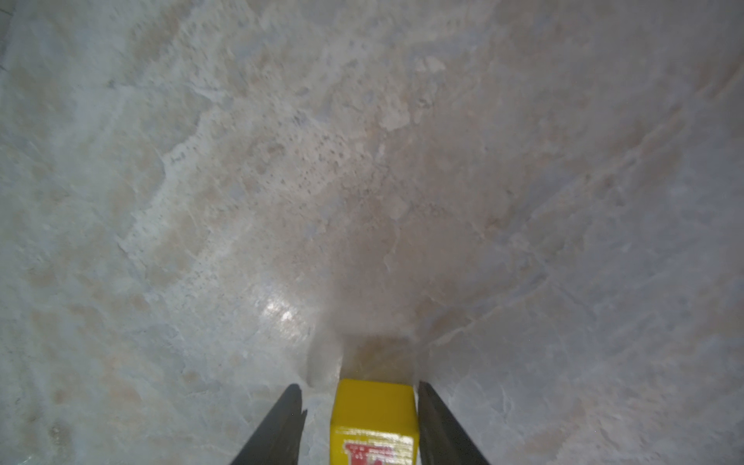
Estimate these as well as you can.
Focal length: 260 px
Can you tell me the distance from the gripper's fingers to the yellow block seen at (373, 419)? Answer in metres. I'd put it at 0.012 metres.
